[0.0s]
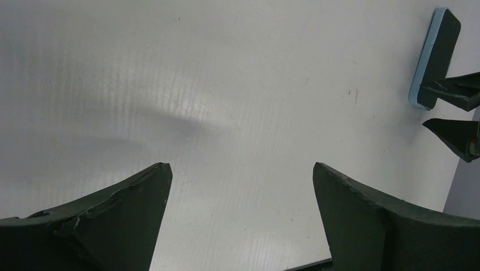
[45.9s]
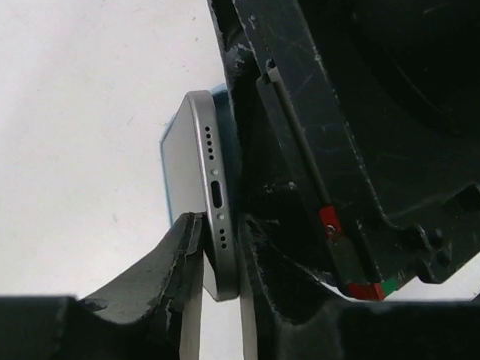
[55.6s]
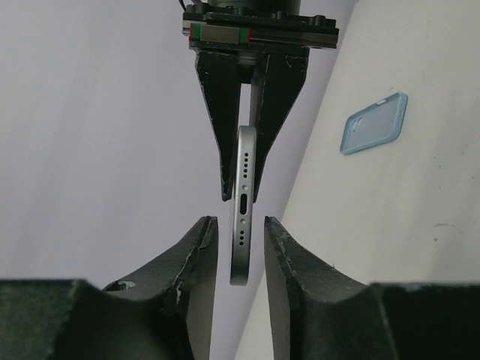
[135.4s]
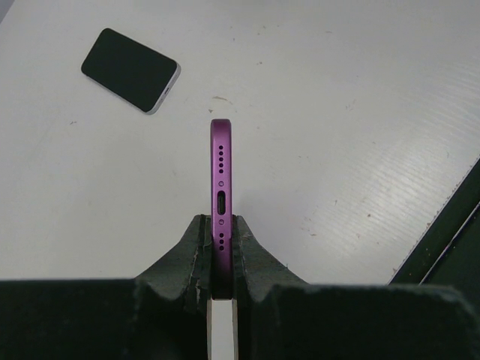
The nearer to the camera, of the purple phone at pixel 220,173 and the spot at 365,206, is the purple phone at pixel 220,173.
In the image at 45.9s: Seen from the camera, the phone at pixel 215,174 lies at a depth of 14 cm.
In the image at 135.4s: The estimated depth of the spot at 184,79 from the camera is 37 cm.
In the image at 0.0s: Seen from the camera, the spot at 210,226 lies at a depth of 23 cm.
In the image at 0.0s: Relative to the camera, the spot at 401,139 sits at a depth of 39 cm.
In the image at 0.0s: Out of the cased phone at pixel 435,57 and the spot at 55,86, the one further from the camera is the cased phone at pixel 435,57.
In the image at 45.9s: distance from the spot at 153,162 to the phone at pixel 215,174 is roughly 22 cm
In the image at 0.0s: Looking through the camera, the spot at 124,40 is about 16 cm away.
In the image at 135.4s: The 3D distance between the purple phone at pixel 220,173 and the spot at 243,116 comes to 23 cm.
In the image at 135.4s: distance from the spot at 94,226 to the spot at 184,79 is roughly 20 cm
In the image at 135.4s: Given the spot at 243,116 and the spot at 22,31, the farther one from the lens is the spot at 22,31.
